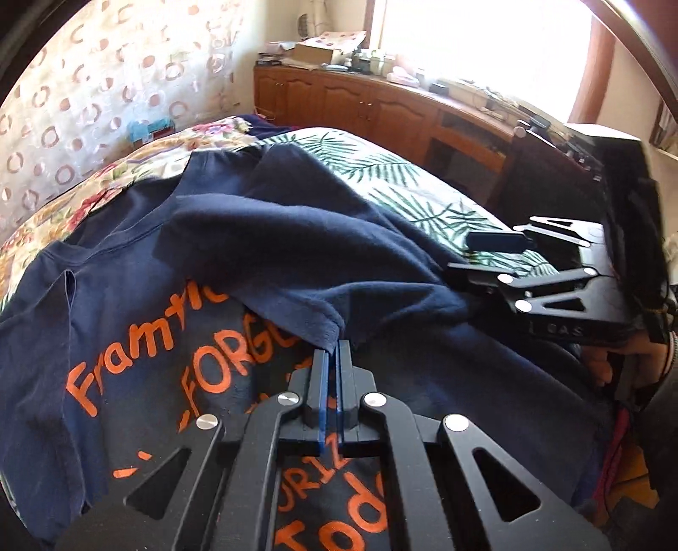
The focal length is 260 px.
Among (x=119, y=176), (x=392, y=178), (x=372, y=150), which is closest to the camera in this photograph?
(x=392, y=178)

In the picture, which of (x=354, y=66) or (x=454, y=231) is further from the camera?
(x=354, y=66)

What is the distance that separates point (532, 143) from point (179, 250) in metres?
0.791

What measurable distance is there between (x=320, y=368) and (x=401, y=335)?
0.062 meters

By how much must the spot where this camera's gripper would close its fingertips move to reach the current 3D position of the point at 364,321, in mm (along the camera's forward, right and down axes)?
(9, 18, -16)

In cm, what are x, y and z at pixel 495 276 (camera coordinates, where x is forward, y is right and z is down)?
(14.7, 10.7, -0.6)

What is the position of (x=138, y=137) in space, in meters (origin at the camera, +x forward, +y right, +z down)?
(1.103, -1.209, -0.924)

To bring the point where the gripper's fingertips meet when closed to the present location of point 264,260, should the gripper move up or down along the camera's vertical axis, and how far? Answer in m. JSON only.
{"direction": "up", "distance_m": 0.049}

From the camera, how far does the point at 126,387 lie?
10.2 cm

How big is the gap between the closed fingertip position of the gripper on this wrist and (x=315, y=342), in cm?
1.3

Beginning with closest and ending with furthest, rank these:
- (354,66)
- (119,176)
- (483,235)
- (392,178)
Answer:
(483,235), (392,178), (119,176), (354,66)

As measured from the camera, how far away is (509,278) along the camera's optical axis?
0.456ft

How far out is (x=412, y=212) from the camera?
0.765 feet

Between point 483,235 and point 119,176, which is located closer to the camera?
point 483,235

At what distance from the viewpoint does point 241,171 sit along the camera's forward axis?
0.733ft

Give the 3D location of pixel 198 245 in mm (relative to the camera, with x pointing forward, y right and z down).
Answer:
(136, -77, -23)

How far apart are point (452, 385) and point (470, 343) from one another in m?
0.029

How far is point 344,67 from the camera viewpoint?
45.68 inches

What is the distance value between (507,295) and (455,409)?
0.076 m

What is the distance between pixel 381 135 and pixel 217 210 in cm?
134.3

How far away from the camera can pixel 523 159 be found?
1.686 ft

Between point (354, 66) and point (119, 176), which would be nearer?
point (119, 176)

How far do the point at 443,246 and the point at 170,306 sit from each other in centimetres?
19.3

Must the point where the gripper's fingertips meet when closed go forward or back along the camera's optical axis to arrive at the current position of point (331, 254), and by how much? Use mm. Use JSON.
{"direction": "forward", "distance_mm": 22}

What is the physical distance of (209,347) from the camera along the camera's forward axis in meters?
0.118

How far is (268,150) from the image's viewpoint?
221 mm

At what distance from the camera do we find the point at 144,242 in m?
0.161
